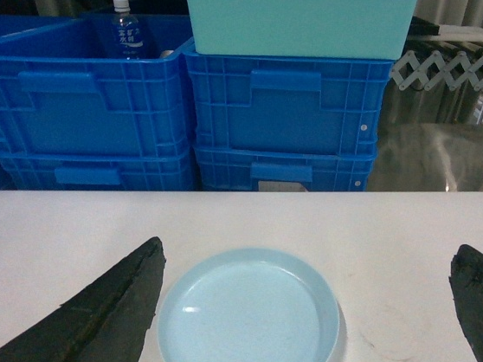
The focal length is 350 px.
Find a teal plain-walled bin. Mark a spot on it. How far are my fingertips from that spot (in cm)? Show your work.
Where the fingertips would meet: at (308, 251), depth ~ 10.1 cm
Teal plain-walled bin: at (301, 14), depth ~ 46.3 cm
Forward = object depth - fingertip depth = 46.3 - 10.1 = 36.2 cm
Right of the fingertips ~ 2.3 cm
Down from the fingertips ~ -23.6 cm
Straight-line distance = sqrt(forward**2 + right**2 + down**2) = sqrt(36.2**2 + 2.3**2 + (-23.6)**2) = 43.3 cm
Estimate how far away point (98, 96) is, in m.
0.498
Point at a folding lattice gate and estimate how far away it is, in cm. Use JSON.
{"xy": [453, 65], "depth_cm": 137.0}
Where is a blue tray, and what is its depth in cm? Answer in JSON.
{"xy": [249, 313], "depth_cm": 37.1}
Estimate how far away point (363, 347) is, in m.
0.340
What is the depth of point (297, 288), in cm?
40.0
